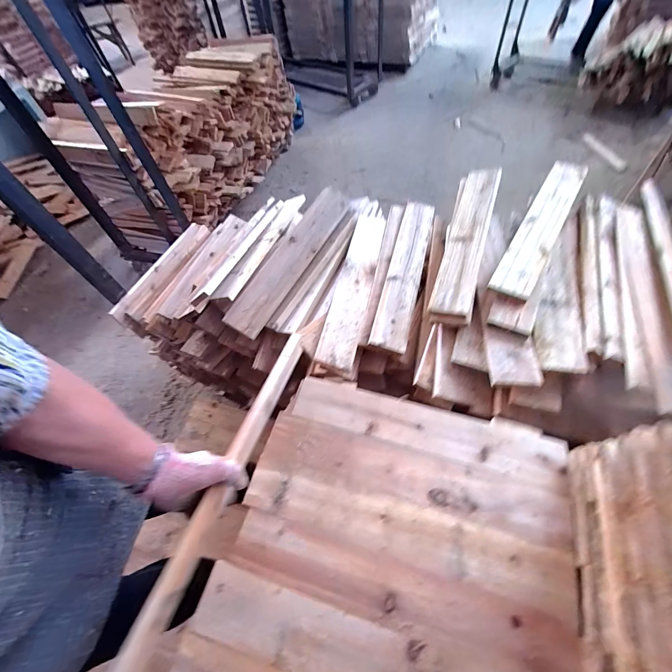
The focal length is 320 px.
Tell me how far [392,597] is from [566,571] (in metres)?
0.252

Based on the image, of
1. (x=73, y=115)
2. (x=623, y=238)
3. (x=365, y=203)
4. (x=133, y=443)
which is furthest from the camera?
(x=73, y=115)

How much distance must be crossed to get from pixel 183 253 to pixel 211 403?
60.7cm

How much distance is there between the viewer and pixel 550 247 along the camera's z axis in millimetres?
740

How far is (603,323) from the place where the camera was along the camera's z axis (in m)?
0.623

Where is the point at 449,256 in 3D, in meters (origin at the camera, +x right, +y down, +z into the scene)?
(0.267, -0.188, 0.759)

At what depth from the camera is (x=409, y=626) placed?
438 millimetres

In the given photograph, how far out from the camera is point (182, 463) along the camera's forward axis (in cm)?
43.9

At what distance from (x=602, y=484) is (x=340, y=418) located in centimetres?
39.5

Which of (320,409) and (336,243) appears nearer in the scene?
(320,409)

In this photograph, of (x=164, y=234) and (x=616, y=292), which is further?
(x=164, y=234)

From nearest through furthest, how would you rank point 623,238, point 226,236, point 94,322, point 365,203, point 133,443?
point 133,443 < point 623,238 < point 365,203 < point 226,236 < point 94,322

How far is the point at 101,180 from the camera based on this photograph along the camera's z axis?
1619 mm

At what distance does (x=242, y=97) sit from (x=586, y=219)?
89.85 inches

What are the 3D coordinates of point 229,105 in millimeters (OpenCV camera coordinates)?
(-680, -1469, 2056)

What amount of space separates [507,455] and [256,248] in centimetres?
82.2

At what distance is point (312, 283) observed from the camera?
0.867 meters

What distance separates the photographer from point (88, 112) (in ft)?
4.403

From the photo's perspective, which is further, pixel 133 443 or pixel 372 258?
pixel 372 258

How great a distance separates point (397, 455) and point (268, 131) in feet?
8.651

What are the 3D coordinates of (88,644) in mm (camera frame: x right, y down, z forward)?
(-367, 458, 478)

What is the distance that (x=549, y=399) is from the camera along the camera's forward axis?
60.4 centimetres

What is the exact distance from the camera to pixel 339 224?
96.0 cm
